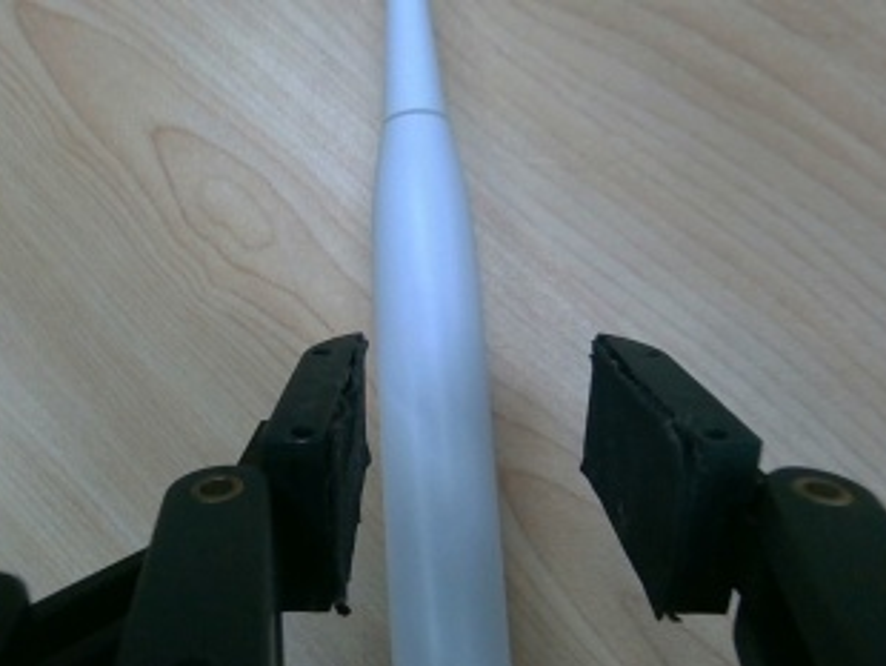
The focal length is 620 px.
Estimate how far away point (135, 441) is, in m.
0.154
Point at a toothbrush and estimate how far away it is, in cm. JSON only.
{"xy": [435, 421], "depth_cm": 13.6}
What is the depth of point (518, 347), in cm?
15.2
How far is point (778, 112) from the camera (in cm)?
15.5
